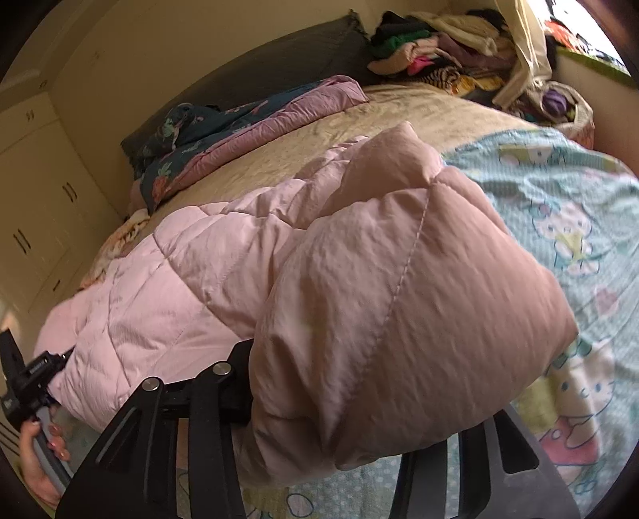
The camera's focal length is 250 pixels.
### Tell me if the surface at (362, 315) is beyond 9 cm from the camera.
no

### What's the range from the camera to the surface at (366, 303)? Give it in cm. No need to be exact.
6 cm

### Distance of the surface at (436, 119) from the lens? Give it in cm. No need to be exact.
45 cm

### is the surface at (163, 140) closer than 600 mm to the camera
no

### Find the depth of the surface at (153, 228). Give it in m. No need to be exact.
0.80 m

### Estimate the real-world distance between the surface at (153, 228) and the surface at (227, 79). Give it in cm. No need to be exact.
128 cm

